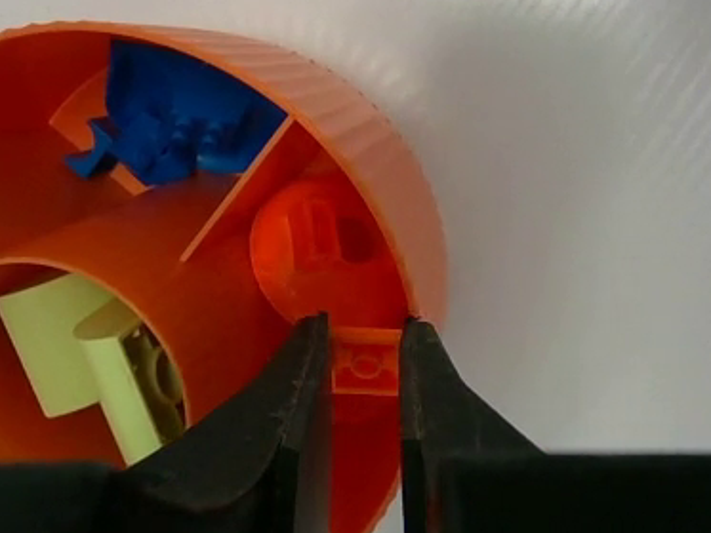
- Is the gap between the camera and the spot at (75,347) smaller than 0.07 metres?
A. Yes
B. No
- B
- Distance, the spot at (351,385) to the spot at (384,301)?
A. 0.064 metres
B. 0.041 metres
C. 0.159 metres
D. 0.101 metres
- B
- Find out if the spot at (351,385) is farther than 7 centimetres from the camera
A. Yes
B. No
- A
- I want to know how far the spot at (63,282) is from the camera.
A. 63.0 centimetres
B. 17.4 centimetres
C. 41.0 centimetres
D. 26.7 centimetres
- B
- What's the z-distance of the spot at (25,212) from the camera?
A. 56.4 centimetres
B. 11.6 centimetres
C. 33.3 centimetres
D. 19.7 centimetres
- D
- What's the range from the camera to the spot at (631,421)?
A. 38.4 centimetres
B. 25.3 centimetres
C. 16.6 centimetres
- B
